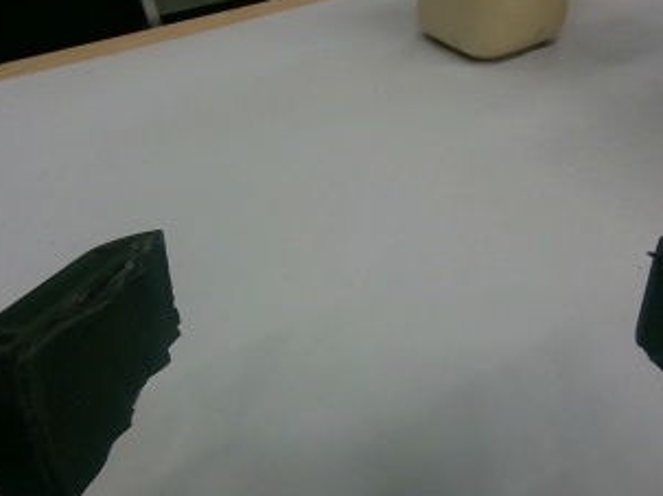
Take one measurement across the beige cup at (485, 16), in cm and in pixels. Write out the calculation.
Physical span: about 9.7 cm
Endpoints: (419, 16), (565, 16)
Span in the image = 565 - 419 = 146 px
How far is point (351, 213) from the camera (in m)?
0.212
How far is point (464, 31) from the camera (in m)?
0.305
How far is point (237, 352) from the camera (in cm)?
16.3
